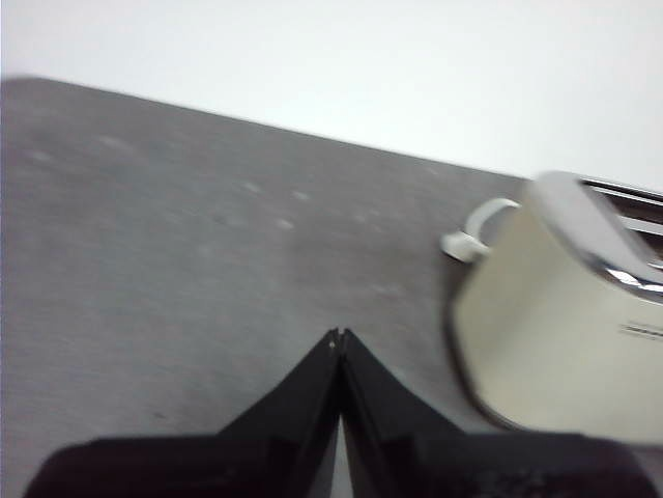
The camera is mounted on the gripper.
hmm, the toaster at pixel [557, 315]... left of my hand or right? I'm going with right.
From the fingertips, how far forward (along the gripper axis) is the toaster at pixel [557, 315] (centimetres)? Roughly 17.4 centimetres ahead of the tips.
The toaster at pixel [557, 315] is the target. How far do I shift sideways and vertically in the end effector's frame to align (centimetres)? It's 15.0 centimetres right and 8.5 centimetres down.
